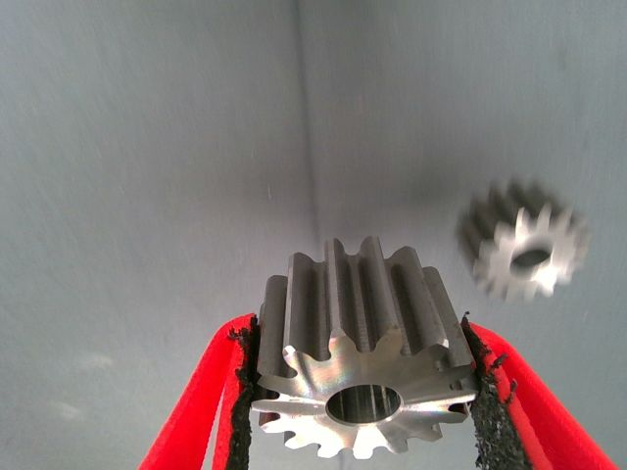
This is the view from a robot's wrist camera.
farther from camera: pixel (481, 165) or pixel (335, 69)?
Pixel (481, 165).
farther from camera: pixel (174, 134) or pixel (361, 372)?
Pixel (174, 134).
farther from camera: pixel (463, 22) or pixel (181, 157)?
Pixel (181, 157).
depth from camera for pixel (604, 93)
139 millimetres.
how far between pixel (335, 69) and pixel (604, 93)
100 millimetres.
